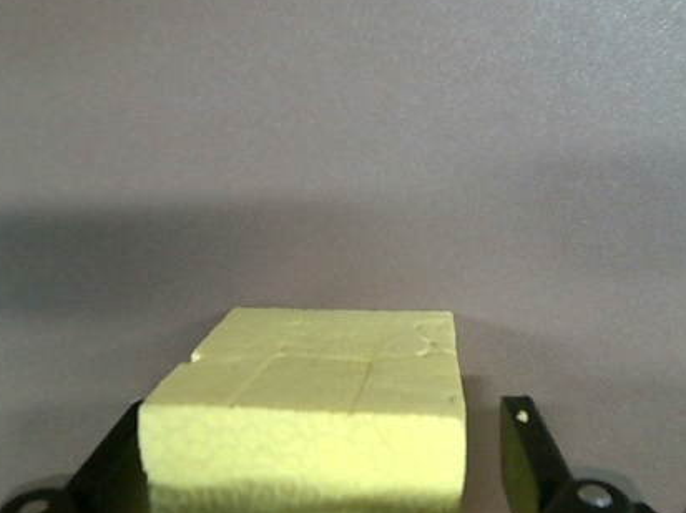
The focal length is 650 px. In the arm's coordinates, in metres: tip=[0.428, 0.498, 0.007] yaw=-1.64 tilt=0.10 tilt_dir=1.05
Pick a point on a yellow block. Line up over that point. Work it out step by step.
Yellow block: pixel (324, 400)
Going straight down, the gripper lands at: (335, 412)
Error right in the image ≈ 0.005 m
Error up in the image ≈ 0.023 m
Image right, in the arm's axes = (cos(yaw), sin(yaw)) = (cos(-1.64), sin(-1.64)) = (-0.069, -0.998)
Image up, in the arm's axes = (-sin(yaw), cos(yaw)) = (0.998, -0.069)
Move = error right × image right + error up × image up = 0.005 × (-0.069, -0.998) + 0.023 × (0.998, -0.069) = (0.023, -0.007) m
New position = tip + move = (0.428, 0.498) + (0.023, -0.007) = (0.451, 0.491) m
Length of the move = √(0.023² + (-0.007)²) = 0.024 m
Lined up already (within 0.02 m)? 0.024 ≥ 0.02, so no
